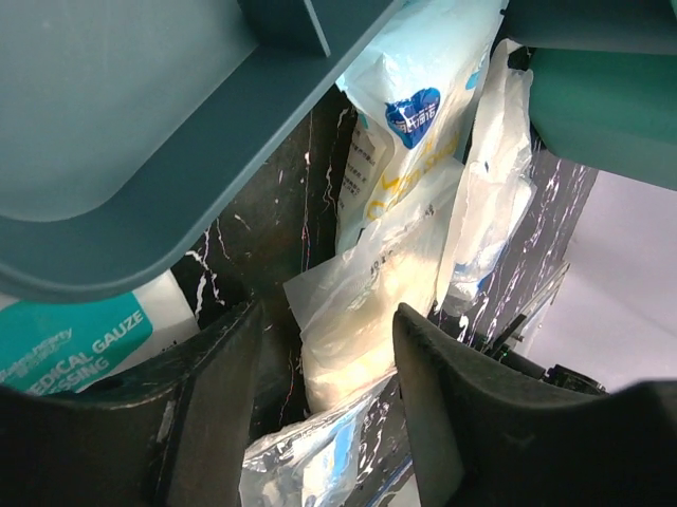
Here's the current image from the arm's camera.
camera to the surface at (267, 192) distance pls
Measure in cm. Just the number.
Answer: 13.4
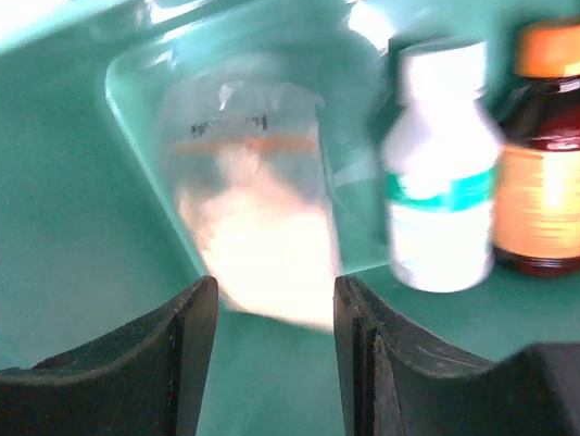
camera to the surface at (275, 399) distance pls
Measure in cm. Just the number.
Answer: 17.4
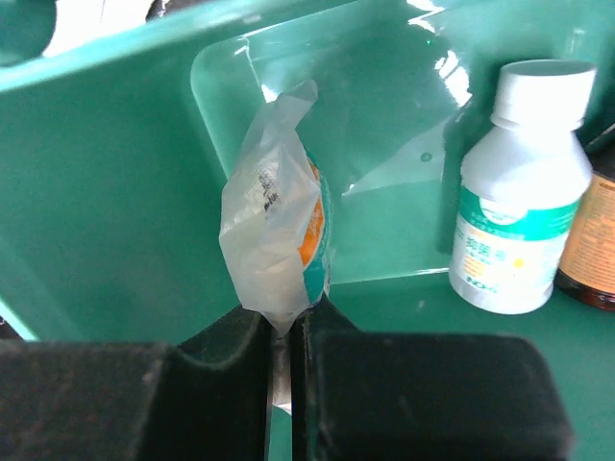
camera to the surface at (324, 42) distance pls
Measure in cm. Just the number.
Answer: 15.5
